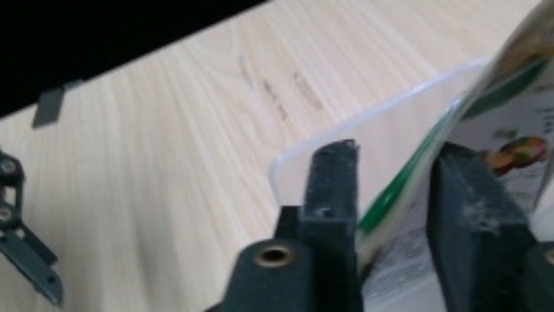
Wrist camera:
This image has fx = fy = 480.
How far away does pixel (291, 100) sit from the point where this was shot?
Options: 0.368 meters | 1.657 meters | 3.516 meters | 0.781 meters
0.368 meters
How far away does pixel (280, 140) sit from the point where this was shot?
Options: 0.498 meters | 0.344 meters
0.344 meters
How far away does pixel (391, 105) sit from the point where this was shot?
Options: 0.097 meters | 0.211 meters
0.211 meters
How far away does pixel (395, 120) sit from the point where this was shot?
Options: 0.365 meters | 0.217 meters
0.217 meters
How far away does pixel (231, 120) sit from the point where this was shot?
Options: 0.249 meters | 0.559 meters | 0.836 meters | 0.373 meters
0.373 meters
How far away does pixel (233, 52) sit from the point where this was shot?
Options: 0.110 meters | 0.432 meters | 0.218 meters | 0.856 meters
0.432 meters
